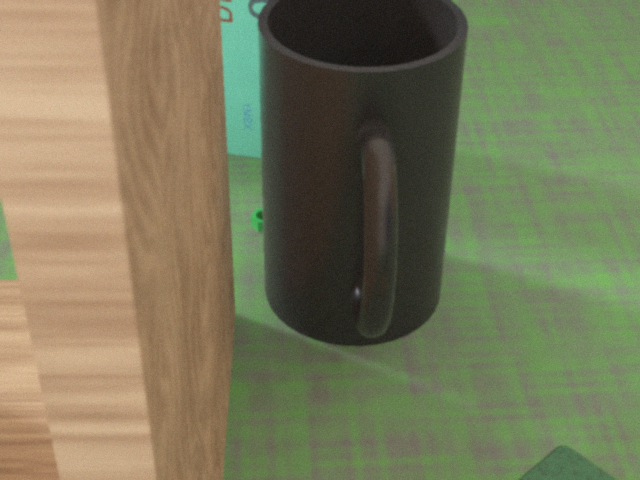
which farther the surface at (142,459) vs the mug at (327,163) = the mug at (327,163)
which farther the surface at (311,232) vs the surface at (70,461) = the surface at (311,232)
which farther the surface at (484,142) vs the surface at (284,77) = the surface at (484,142)
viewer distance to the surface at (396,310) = 377 mm
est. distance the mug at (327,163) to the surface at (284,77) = 30 mm
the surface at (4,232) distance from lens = 433 mm
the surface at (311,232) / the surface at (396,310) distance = 45 mm
